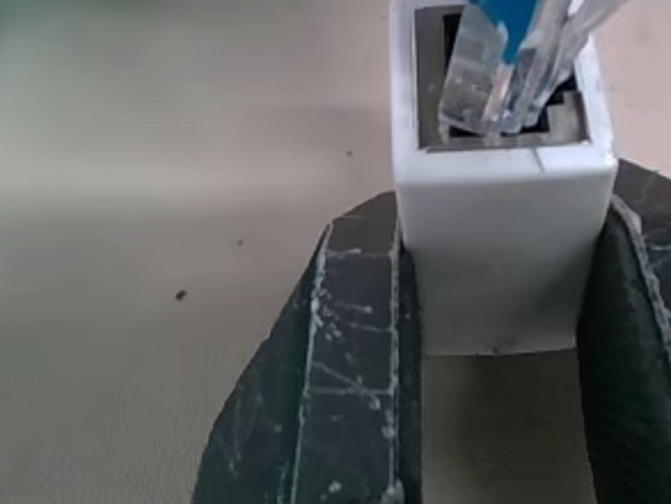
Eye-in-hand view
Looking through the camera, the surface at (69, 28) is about 5.1 inches away.
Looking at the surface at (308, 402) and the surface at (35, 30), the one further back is the surface at (35, 30).
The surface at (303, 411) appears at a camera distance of 2.6 inches.
